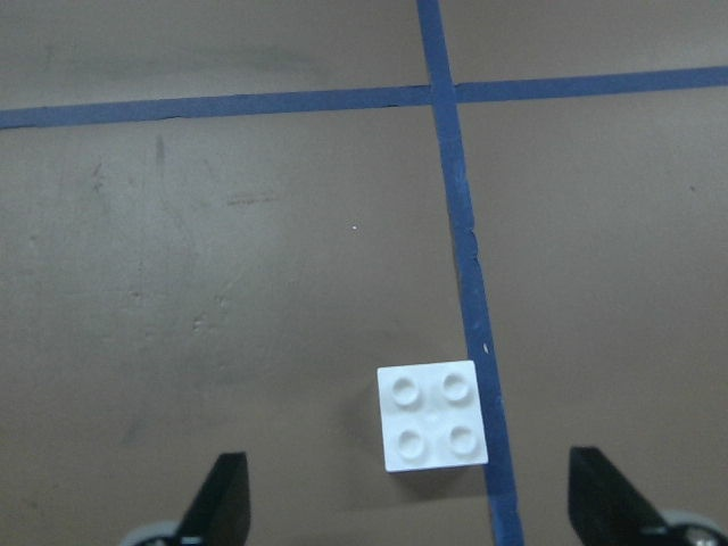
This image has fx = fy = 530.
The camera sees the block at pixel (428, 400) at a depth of 168 mm.
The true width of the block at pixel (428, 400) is 31 mm.
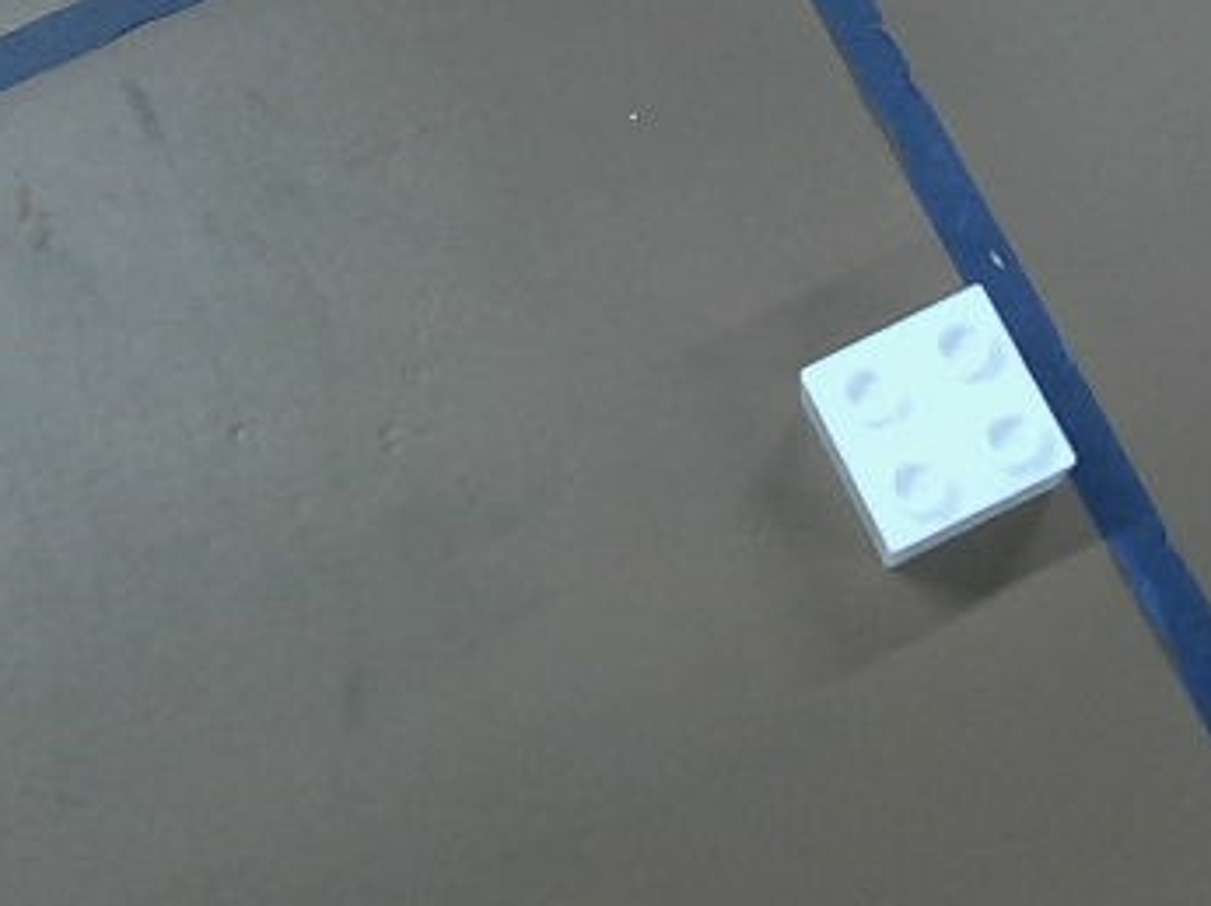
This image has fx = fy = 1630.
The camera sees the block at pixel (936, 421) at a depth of 248 mm.
